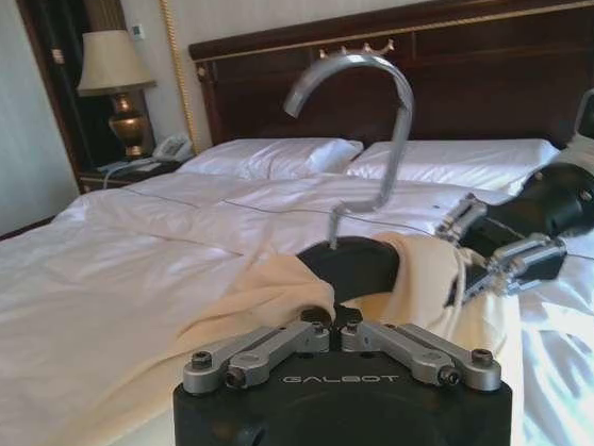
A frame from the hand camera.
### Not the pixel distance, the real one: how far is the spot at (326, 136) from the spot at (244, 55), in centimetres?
about 59.4 cm

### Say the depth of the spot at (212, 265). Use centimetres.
about 104.3 cm

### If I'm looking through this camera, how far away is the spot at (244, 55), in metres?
about 2.118 m

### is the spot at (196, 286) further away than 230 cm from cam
no

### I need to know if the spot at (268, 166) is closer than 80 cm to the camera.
no

